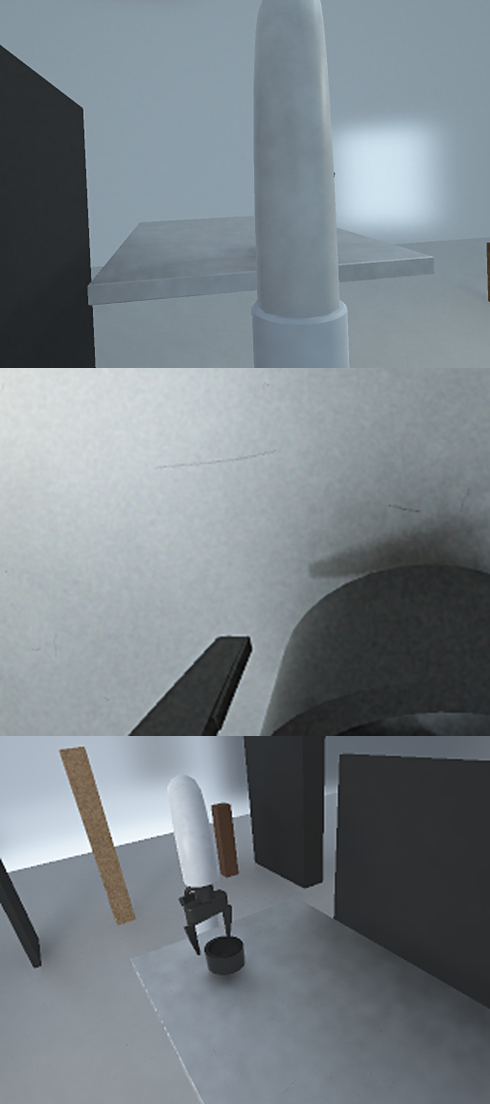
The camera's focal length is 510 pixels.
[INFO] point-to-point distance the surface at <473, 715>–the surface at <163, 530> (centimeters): 11.7
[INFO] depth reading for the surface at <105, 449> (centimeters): 14.6
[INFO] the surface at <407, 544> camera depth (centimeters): 13.2
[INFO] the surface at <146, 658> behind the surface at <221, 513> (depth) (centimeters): 3.6
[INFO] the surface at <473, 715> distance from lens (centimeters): 15.5
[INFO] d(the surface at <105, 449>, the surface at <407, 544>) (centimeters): 9.1
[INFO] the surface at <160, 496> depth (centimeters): 14.7
